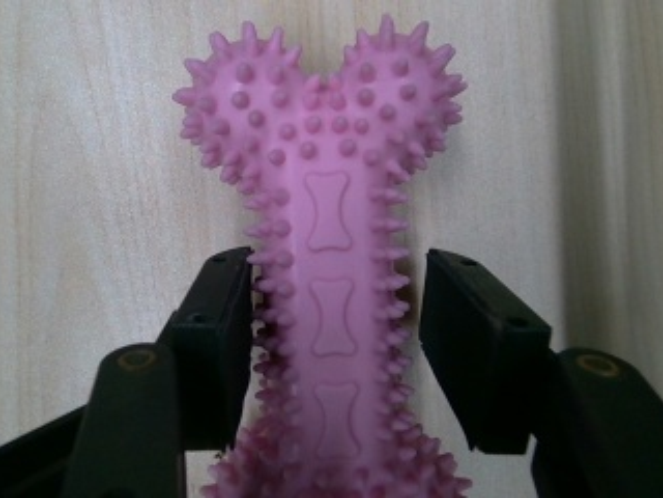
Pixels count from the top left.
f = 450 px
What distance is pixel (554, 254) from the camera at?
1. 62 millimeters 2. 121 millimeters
2

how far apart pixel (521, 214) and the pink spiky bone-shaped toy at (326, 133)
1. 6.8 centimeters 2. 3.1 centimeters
1

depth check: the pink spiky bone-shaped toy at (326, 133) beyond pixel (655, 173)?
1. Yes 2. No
2

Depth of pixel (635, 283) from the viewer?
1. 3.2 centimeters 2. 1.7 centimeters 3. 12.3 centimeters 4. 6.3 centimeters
3

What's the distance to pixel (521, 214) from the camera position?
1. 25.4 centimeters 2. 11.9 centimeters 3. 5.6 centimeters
2

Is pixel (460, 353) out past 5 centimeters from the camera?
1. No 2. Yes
2

